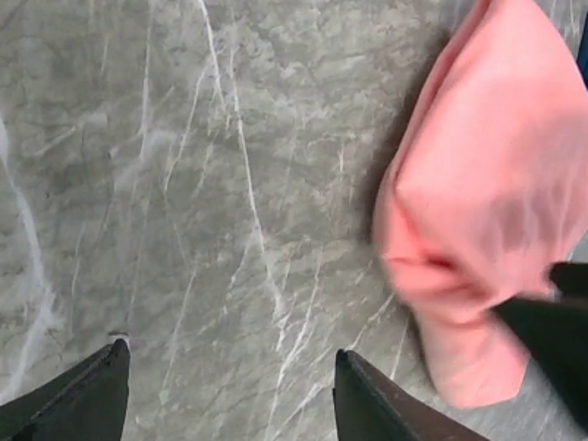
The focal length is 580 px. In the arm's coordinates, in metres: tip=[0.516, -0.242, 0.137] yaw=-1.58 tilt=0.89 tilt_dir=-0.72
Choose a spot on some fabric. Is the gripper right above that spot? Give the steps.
Fabric: at (500, 175)
Going straight down, the gripper lands at: (62, 277)
Error right in the picture ≈ 0.266 m
Error up in the picture ≈ 0.038 m
Picture right, in the arm's axes = (cos(yaw), sin(yaw)) = (cos(-1.58), sin(-1.58)) = (-0.009, -1.000)
Picture up, in the arm's axes = (-sin(yaw), cos(yaw)) = (1.000, -0.009)
Move = error right * picture right + error up * picture up = 0.266 * (-0.009, -1.000) + 0.038 * (1.000, -0.009) = (0.036, -0.266) m
New position = tip + move = (0.516, -0.242) + (0.036, -0.266) = (0.552, -0.508) m
Length of the move = sqrt(0.036^2 + (-0.266)^2) = 0.268 m
Lined up (within 0.02 m)? 0.268 >= 0.02, so no
